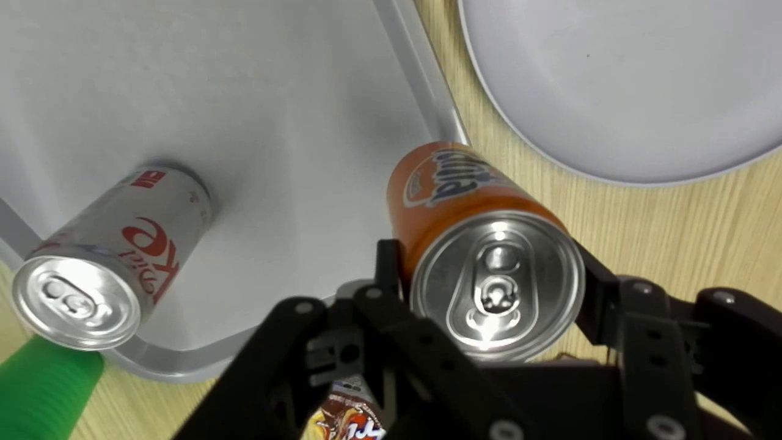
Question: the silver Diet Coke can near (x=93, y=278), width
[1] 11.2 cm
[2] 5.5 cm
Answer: 2

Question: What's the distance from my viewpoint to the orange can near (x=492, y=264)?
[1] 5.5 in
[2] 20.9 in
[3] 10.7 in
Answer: 1

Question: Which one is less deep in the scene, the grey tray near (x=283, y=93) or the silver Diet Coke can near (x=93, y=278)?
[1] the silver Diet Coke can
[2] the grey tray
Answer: 1

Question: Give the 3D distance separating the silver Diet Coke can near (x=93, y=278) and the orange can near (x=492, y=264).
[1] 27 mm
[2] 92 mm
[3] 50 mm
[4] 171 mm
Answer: 4

